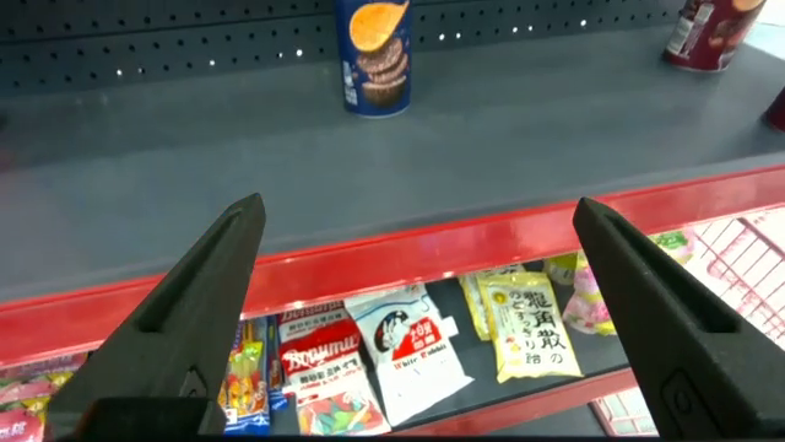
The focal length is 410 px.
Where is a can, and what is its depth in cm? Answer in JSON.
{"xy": [372, 22], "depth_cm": 32.1}
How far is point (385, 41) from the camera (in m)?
0.332
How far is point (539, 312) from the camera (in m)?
0.680
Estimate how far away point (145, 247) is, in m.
0.267
